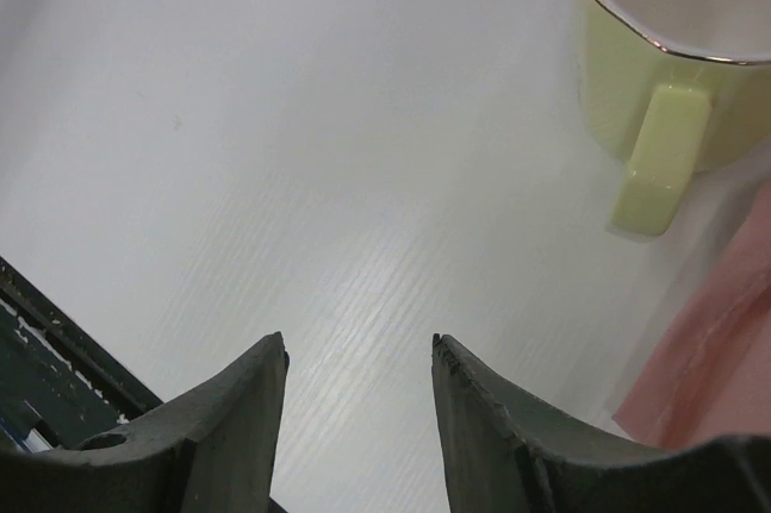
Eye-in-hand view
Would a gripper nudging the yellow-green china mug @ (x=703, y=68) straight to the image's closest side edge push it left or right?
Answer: right
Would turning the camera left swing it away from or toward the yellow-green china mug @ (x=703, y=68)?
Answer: away from
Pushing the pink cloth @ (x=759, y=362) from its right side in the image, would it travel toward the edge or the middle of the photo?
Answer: the middle
